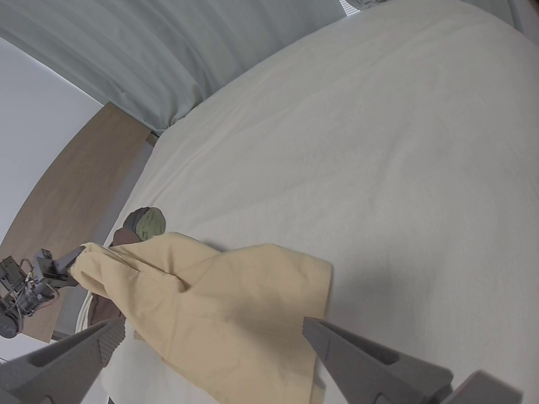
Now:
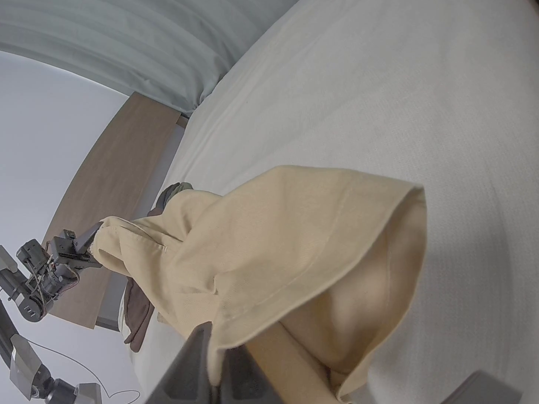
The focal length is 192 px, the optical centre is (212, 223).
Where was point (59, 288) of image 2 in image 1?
[35, 305]
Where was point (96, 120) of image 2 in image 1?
[67, 125]
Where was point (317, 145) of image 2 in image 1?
[278, 211]
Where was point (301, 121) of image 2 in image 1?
[268, 186]
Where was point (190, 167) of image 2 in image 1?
[160, 194]
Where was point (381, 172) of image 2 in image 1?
[318, 244]
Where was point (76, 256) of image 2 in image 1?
[56, 276]
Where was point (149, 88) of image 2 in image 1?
[124, 101]
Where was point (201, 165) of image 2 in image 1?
[172, 194]
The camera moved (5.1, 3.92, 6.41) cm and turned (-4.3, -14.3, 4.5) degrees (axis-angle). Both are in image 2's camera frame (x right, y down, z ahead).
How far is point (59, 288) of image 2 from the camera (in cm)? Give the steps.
In image 1: (35, 305)
Lens distortion: too large to triangulate
Estimated depth ≈ 32.5 cm
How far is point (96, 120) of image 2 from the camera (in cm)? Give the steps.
In image 1: (67, 125)
Lens distortion: too large to triangulate
Estimated depth ≈ 107.3 cm
